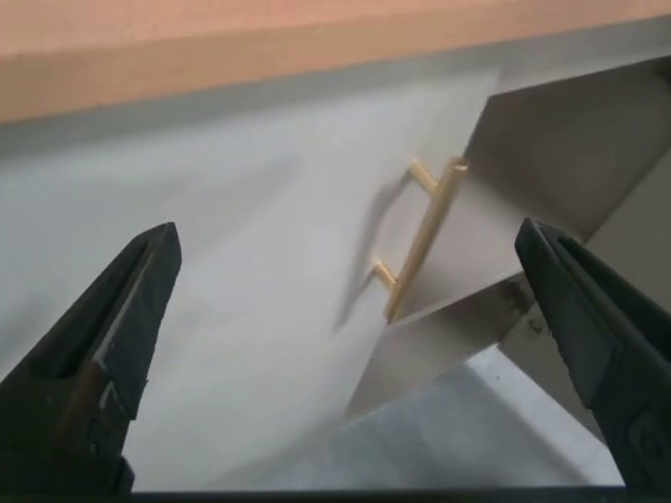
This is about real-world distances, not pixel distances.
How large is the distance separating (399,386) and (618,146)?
0.453 metres

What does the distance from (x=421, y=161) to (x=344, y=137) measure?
0.064 metres

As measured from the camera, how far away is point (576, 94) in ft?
2.018

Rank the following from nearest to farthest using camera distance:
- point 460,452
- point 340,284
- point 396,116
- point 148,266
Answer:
point 148,266 → point 396,116 → point 340,284 → point 460,452

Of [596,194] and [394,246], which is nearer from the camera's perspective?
[394,246]

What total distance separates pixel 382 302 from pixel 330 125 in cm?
21.4

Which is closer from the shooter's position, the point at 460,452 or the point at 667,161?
the point at 667,161

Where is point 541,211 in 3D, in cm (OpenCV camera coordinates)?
(28.9, -5.6, 64.7)

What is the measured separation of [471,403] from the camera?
829mm

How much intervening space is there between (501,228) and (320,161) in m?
0.456

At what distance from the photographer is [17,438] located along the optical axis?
2.50 inches

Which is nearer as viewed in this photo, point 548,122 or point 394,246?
point 394,246

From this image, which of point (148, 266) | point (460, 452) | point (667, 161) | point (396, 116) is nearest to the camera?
point (148, 266)

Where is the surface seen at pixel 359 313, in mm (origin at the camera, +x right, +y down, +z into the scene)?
(20, 50, 368)

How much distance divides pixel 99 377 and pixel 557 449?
93.1 centimetres

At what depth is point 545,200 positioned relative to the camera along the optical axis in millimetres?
666

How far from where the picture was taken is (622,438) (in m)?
0.087

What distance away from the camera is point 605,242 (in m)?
0.622

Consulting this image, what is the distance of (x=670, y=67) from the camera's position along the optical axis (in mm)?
513

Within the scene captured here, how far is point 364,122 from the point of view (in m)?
0.202

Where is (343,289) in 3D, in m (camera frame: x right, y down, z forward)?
(0.005, 0.027, 0.316)

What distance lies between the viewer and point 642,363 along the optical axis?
8.1cm
